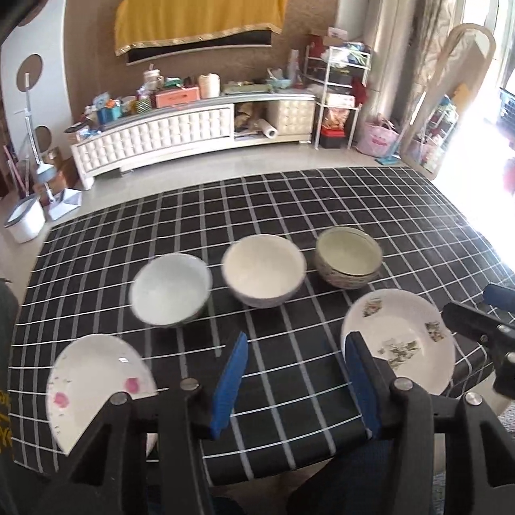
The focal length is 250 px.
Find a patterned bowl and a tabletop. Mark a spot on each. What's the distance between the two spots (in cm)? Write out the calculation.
Patterned bowl: at (350, 257), depth ~ 36.5 cm
Tabletop: at (371, 210), depth ~ 52.3 cm
Offset across the image ~ 14.3 cm
Depth offset = 52.3 - 36.5 = 15.8 cm
Distance = sqrt(offset across the image**2 + depth offset**2) = sqrt(14.3**2 + 15.8**2) = 21.3 cm
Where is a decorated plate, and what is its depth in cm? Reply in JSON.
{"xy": [404, 335], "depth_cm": 33.0}
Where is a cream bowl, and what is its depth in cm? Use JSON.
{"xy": [264, 275], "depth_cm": 36.5}
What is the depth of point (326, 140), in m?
1.650
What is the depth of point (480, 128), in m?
1.180
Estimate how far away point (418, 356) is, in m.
0.310
